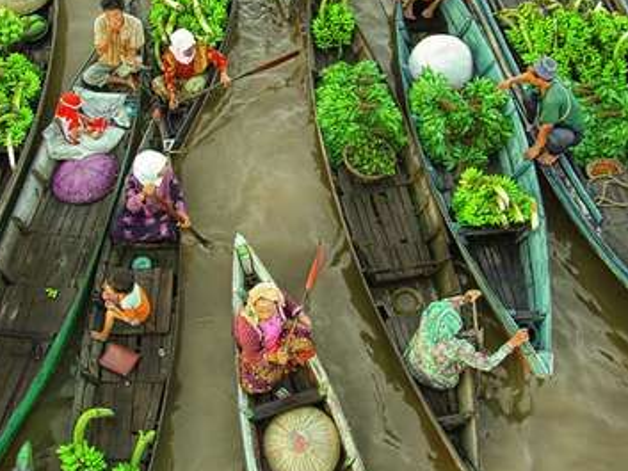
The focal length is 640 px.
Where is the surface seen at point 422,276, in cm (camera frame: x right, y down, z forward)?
(155, 57, 930)

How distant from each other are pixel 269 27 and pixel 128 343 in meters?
7.62

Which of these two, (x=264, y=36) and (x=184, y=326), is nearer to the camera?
(x=184, y=326)

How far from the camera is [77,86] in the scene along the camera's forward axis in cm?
1066

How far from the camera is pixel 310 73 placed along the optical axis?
10786 millimetres

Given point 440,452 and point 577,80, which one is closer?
point 440,452

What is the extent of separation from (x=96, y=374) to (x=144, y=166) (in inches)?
111

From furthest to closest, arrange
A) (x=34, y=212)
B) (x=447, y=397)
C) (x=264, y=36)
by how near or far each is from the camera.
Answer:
(x=264, y=36) > (x=34, y=212) > (x=447, y=397)

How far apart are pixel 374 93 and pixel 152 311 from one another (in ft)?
15.6

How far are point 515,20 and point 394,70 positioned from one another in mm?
2337

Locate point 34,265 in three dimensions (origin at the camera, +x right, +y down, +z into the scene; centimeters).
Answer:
(-412, 44, 921)

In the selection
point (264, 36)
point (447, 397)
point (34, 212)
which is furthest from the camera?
point (264, 36)

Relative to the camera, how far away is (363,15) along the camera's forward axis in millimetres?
13337

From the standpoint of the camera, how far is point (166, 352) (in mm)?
8533

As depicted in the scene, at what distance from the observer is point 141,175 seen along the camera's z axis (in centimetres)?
863

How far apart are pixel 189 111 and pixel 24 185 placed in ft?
9.61

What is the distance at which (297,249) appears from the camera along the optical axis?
10.4m

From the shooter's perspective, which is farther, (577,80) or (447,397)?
(577,80)

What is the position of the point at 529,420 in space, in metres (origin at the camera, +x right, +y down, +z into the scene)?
(2.86, 2.45, 8.86)

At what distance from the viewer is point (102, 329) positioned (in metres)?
8.45

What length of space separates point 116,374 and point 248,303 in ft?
7.52

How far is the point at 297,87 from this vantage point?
12355 millimetres

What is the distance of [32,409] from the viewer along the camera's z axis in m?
8.57
